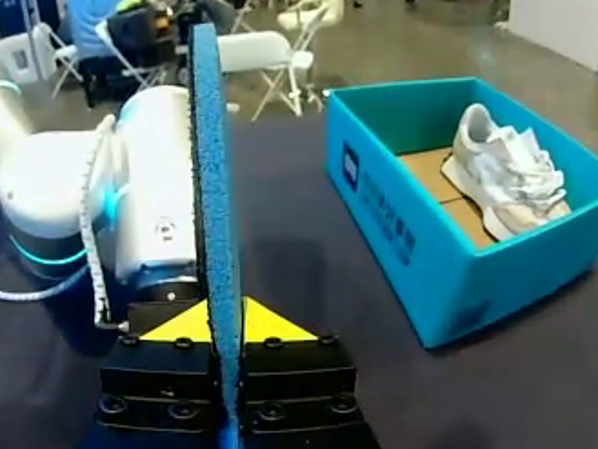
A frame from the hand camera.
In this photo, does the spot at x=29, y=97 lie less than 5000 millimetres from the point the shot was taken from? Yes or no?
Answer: Yes
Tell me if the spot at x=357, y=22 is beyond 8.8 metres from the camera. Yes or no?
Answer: No
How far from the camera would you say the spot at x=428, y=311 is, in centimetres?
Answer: Approximately 36.9 centimetres.
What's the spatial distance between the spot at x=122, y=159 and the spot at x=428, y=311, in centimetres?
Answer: I'd say 32.5 centimetres.
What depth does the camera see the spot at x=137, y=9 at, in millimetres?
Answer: The camera is 2080 millimetres from the spot at x=137, y=9.
